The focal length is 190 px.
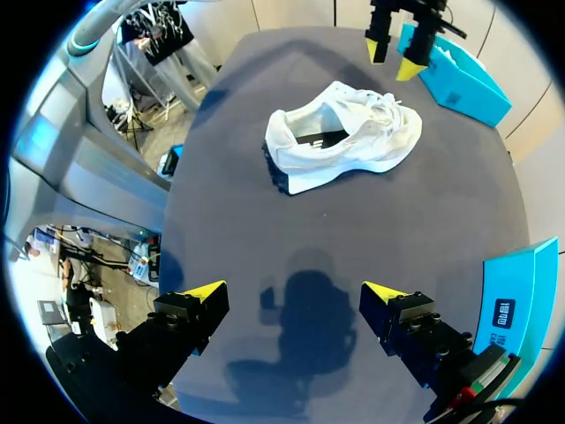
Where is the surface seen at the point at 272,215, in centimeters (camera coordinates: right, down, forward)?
(-3.5, -0.3, 28.6)

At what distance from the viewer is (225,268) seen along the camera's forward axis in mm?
272

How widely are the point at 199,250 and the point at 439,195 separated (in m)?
0.44

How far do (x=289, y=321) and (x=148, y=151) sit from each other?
83.38 inches

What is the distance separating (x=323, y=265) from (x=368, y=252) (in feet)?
0.23

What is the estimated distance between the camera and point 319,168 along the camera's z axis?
9.48 inches

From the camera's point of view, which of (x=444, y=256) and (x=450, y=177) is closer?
(x=444, y=256)

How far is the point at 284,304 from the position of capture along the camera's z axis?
250 millimetres

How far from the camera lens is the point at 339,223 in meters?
0.27

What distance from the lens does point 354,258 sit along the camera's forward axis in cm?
25.7

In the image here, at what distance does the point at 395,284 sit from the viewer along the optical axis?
0.24m

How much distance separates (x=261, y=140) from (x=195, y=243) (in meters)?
0.22

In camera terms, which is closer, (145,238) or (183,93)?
(145,238)

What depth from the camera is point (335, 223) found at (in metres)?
0.27

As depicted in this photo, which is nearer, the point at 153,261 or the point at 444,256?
the point at 444,256

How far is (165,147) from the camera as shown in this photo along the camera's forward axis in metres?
1.38

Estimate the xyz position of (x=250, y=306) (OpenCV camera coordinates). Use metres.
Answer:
(-0.067, 0.135, 0.253)
